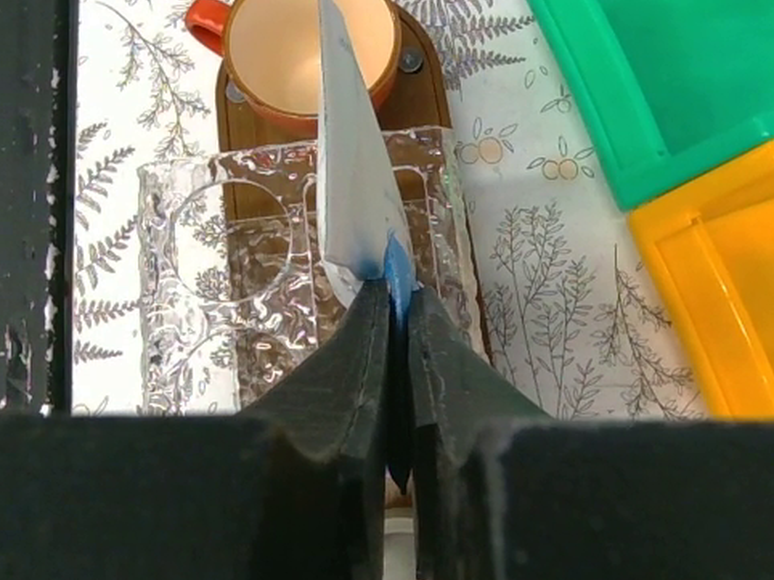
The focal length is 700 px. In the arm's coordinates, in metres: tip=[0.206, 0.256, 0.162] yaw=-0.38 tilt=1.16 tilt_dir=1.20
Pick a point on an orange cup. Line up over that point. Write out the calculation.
Orange cup: pixel (259, 31)
Spot straight below the gripper: (415, 359)
Gap right in the picture ~ -0.055 m
Gap up in the picture ~ 0.111 m
Picture right, in the arm's axes = (cos(yaw), sin(yaw)) = (cos(-0.38), sin(-0.38)) = (0.929, -0.371)
Picture up, in the arm's axes = (-sin(yaw), cos(yaw)) = (0.371, 0.929)
Move = gap right * picture right + gap up * picture up = -0.055 * (0.929, -0.371) + 0.111 * (0.371, 0.929) = (-0.010, 0.124) m
New position = tip + move = (0.206, 0.256) + (-0.010, 0.124) = (0.196, 0.380) m
Length of the move = sqrt((-0.010)**2 + 0.124**2) = 0.124 m
Lined up before moving (within 0.02 m)? 0.124 >= 0.02, so no
